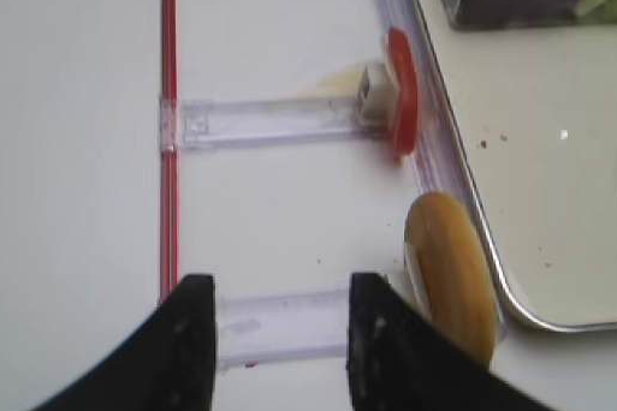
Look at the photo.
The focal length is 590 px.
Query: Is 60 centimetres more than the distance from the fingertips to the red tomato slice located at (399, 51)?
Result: Yes.
